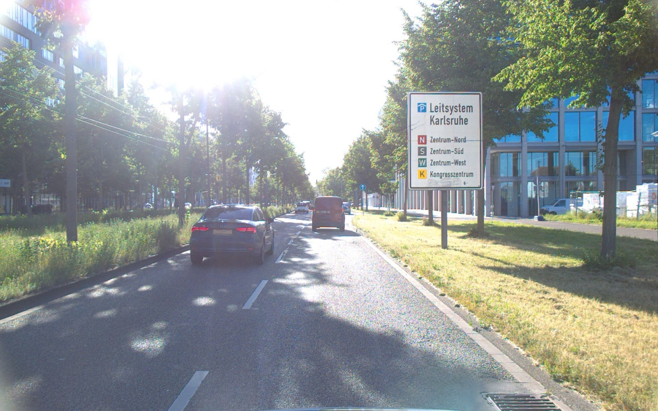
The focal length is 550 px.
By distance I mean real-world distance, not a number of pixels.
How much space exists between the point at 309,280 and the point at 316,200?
17299mm

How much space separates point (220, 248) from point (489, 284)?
5.61 m

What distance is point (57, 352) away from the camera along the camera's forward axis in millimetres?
5747

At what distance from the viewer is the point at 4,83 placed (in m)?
31.2

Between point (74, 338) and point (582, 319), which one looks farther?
point (582, 319)

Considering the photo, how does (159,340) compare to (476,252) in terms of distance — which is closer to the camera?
(159,340)

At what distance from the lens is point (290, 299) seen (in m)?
9.02

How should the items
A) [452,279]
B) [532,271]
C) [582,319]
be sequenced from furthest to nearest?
[532,271] → [452,279] → [582,319]

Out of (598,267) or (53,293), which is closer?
(53,293)

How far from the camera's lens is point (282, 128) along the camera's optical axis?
42.3 metres

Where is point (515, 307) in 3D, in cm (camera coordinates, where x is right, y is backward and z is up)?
(256, -780, -141)

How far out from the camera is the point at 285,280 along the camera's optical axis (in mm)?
11326

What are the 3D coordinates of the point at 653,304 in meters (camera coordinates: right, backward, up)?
(5.03, -8.71, -1.54)

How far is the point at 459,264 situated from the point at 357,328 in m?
6.92

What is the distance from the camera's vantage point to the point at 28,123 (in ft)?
107

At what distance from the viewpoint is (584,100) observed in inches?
455

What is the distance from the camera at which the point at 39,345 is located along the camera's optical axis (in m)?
5.97

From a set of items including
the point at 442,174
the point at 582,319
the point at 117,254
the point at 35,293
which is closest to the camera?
the point at 582,319

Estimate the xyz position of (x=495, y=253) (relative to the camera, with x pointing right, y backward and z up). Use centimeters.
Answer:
(471, -1620, -143)

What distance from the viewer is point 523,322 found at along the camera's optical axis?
6.87 meters

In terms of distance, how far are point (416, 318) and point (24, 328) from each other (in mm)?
5042

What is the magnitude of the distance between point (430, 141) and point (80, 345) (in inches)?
530

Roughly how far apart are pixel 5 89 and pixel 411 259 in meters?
28.1
